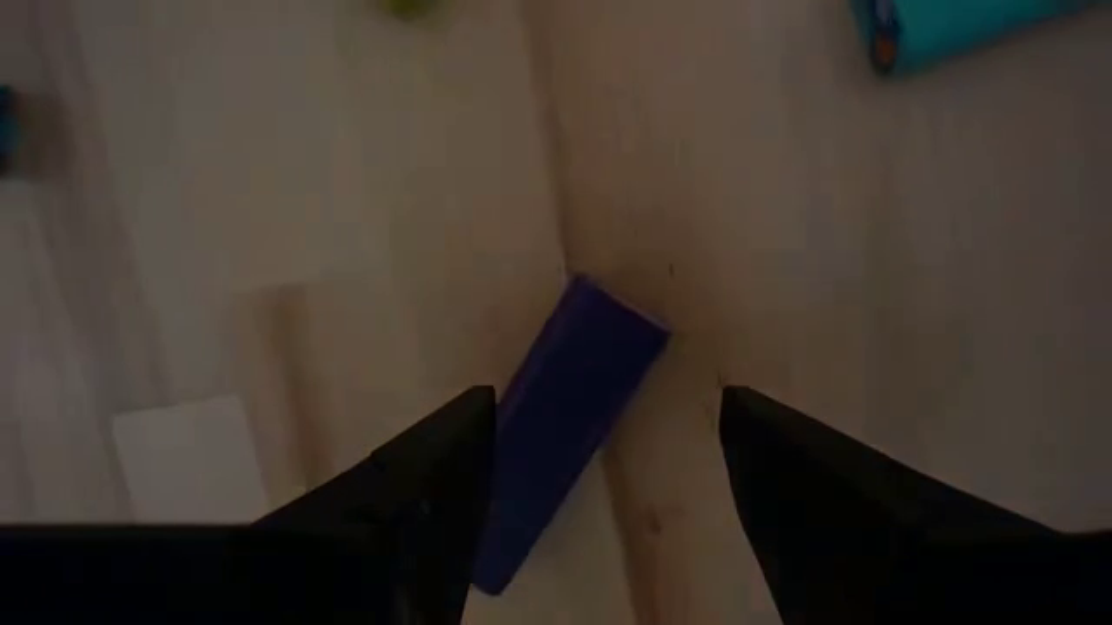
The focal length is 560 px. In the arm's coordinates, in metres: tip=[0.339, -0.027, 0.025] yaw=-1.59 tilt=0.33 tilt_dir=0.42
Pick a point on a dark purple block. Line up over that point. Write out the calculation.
Dark purple block: pixel (565, 417)
Where the gripper would land: (616, 396)
Gap right in the image: about -0.012 m
Gap up in the image: about -0.005 m
Image right, in the arm's axes = (cos(yaw), sin(yaw)) = (cos(-1.59), sin(-1.59)) = (-0.019, -1.000)
Image up, in the arm's axes = (-sin(yaw), cos(yaw)) = (1.000, -0.019)
Move = gap right * image right + gap up * image up = -0.012 * (-0.019, -1.000) + (-0.005) * (1.000, -0.019) = (-0.005, 0.012) m
Goal = tip + move = (0.339, -0.027) + (-0.005, 0.012) = (0.334, -0.015) m
Length of the move = sqrt((-0.005)^2 + 0.012^2) = 0.013 m
Lined up to begin with (within 0.02 m)? 0.013 < 0.02, so yes
